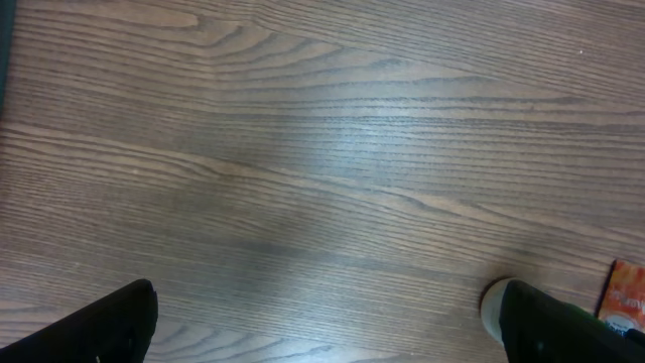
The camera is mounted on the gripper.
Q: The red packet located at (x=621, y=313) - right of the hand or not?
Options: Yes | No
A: Yes
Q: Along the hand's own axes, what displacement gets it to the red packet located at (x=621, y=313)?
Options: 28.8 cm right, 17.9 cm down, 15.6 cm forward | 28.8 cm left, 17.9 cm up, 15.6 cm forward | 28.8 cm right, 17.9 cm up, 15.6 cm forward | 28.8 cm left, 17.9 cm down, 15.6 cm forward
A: 28.8 cm right, 17.9 cm down, 15.6 cm forward
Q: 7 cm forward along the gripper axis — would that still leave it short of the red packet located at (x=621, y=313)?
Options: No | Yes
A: Yes
